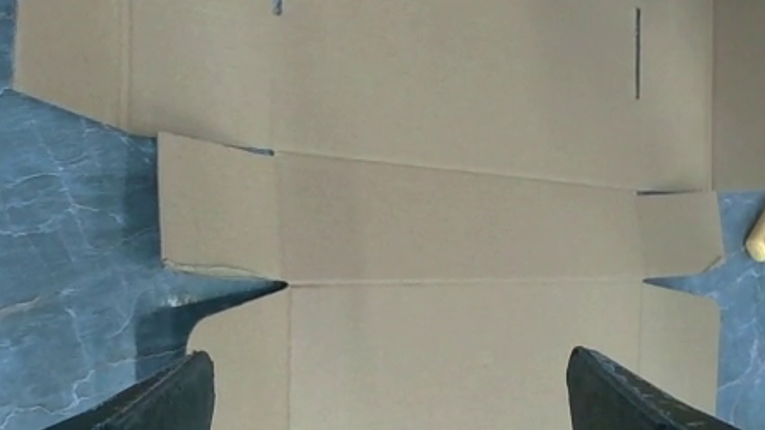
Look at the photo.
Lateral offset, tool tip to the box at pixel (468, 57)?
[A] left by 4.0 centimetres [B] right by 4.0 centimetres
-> [B] right by 4.0 centimetres
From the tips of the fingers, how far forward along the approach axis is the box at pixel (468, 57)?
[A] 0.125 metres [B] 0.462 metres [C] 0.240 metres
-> [C] 0.240 metres
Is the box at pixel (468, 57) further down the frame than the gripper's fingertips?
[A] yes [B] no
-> [B] no
